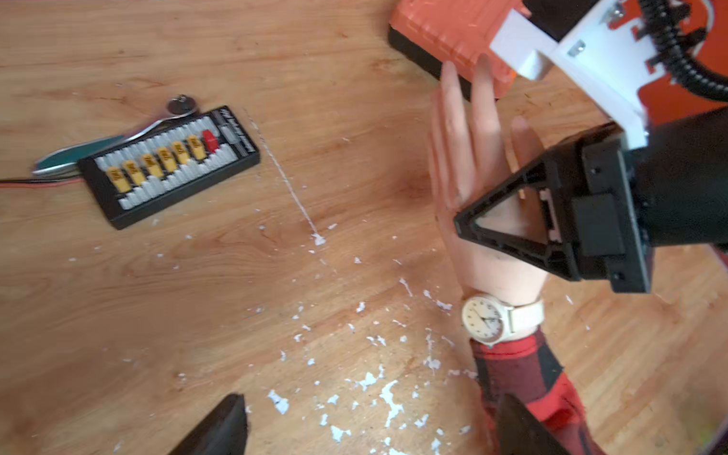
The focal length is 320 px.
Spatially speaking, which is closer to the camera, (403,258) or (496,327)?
(496,327)

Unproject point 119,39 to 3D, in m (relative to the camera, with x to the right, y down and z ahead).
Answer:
(-0.281, -0.201, 0.374)

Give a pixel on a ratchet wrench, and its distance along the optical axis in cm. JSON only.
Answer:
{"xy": [153, 127], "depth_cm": 32.8}

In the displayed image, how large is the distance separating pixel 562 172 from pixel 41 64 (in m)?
0.489

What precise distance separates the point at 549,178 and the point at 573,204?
0.018 meters

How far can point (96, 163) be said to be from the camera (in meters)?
0.294

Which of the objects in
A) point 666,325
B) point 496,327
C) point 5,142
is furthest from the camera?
point 666,325

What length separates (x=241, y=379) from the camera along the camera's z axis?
0.872ft

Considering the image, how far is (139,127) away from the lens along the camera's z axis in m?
0.335

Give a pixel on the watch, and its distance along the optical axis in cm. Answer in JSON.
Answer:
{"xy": [483, 319], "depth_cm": 24.1}

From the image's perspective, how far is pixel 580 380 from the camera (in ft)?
1.097

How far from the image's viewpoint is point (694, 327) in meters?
0.398

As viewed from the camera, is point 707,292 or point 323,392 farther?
point 707,292

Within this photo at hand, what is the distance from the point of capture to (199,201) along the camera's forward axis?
0.318 metres

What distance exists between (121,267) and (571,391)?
1.226 ft

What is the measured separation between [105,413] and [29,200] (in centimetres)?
18.5

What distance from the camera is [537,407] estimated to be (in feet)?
0.746

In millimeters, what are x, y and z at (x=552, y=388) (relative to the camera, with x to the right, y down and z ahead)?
(137, 109, 231)

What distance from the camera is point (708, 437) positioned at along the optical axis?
13.38 inches
